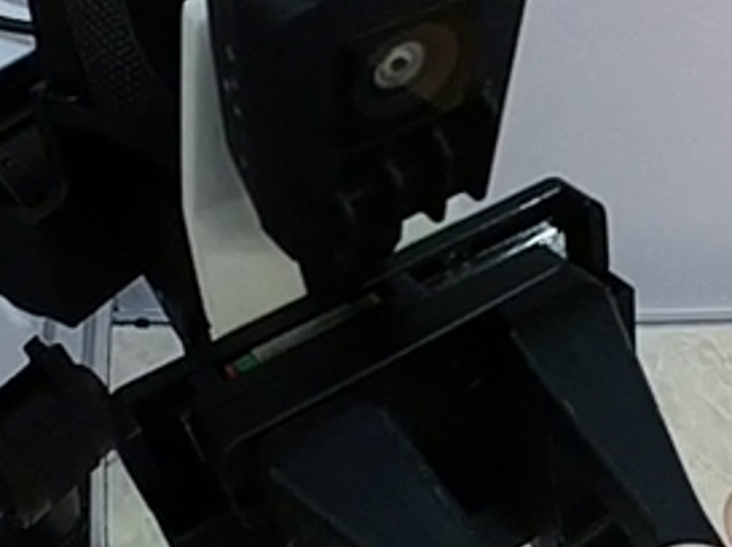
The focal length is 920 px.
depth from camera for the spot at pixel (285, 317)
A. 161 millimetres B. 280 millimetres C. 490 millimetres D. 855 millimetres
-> A
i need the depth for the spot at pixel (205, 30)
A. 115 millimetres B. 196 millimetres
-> A
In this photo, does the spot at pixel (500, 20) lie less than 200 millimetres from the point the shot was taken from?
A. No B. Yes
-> B
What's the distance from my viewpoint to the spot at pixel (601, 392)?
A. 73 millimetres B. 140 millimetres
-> B
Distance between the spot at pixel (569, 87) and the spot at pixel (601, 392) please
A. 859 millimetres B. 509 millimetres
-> B
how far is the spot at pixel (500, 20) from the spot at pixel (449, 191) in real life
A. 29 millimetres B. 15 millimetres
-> A
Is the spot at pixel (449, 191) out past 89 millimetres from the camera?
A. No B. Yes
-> B
